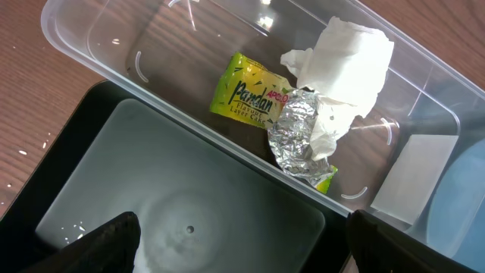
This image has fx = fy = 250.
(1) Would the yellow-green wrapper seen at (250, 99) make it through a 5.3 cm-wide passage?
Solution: no
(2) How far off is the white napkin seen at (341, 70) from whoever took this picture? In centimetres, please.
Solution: The camera is 20.1 cm from the white napkin seen at (341, 70).
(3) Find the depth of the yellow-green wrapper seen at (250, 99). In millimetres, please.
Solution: Looks like 225 mm.
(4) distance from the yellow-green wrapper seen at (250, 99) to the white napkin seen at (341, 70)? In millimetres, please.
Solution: Straight line: 80 mm.
